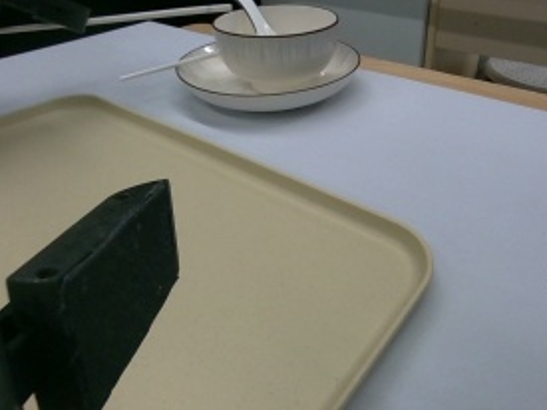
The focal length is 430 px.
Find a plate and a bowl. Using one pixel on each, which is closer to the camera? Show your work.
Plate: pixel (207, 76), depth ≈ 43.5 cm
Bowl: pixel (277, 60), depth ≈ 36.5 cm
Compare the depths: 36.5 < 43.5
Answer: bowl
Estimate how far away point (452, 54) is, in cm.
165.3
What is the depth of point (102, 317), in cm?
6.5
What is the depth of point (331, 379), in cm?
17.8
